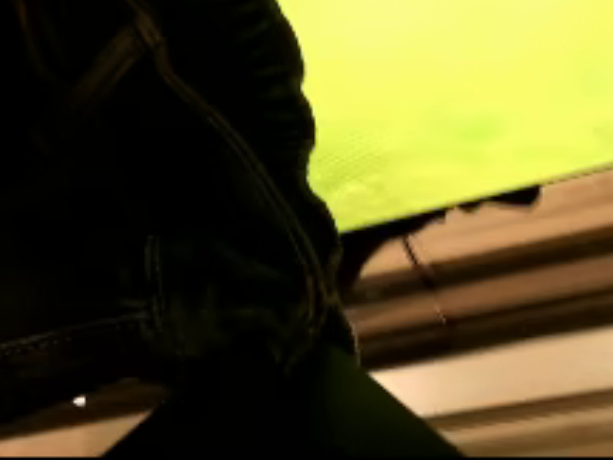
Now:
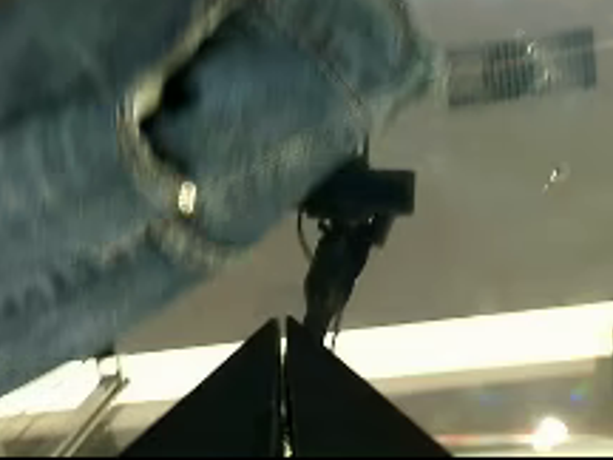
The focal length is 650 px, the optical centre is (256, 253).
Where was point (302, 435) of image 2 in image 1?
on the gripper
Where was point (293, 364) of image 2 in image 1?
on the gripper
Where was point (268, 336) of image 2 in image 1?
on the gripper
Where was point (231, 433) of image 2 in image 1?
on the gripper
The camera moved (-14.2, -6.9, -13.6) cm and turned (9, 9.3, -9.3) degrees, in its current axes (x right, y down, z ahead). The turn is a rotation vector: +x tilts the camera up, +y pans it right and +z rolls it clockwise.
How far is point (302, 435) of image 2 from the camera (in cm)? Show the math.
In image 1: it moves with the camera, so can't triangulate
Depth: about 11.2 cm
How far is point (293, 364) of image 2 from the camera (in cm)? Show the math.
In image 1: it moves with the camera, so can't triangulate
Depth: about 13.6 cm
